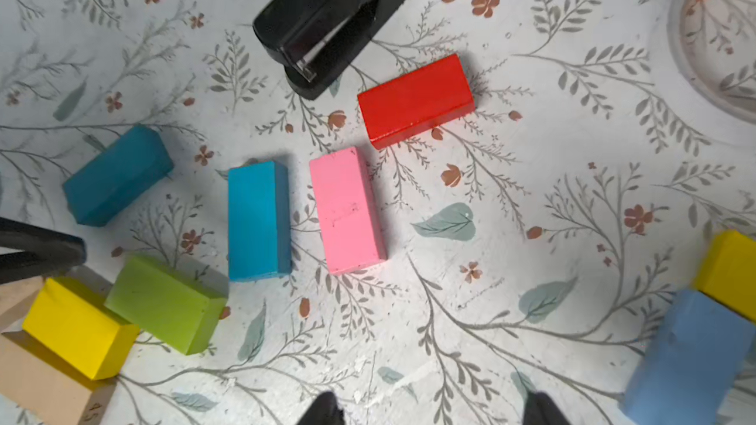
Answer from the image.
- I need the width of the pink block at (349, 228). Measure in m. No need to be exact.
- About 0.03 m, judging by the image.
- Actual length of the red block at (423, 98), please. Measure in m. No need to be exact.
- My estimate is 0.06 m.
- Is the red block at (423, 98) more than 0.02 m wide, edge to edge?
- yes
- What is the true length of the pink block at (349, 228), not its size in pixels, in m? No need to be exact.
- I make the pink block at (349, 228) about 0.06 m.
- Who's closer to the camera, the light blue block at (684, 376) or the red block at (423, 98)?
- Should be the light blue block.
